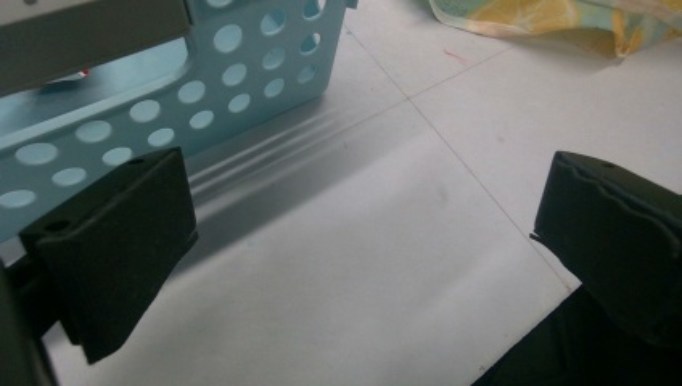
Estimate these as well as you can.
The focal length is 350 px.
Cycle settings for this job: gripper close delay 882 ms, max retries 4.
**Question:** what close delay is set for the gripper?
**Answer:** The gripper close delay is set to 882 ms.

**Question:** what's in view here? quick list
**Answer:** A light blue basket with round holes, part of a fruit-patterned item, a white surface with thin lines, and two black gripper fingers.

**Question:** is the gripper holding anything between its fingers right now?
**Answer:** No, the space between the fingers is empty.

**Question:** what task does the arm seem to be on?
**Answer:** Possibly moving items into or out of a basket.

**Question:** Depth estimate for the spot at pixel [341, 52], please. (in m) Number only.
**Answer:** 0.178

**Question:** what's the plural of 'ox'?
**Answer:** Oxen

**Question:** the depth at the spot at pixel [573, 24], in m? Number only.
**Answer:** 0.195

